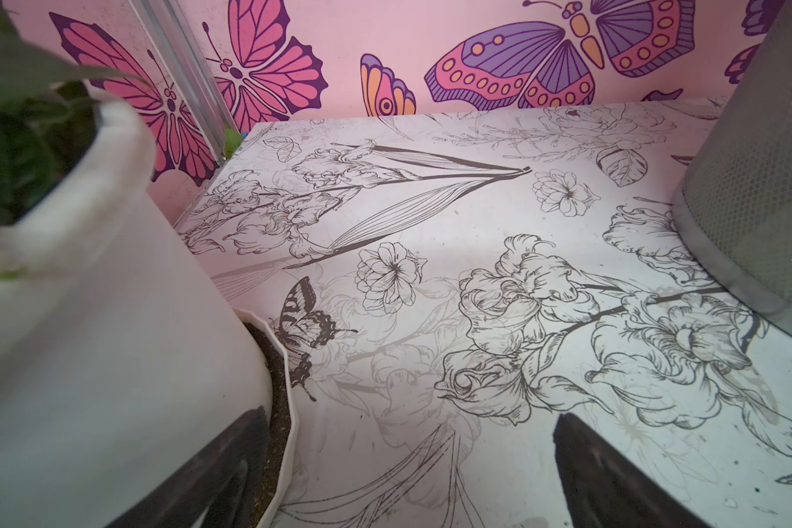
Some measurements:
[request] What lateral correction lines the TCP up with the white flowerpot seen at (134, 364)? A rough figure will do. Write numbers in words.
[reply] three inches left
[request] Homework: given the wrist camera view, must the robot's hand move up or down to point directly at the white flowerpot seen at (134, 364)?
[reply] up
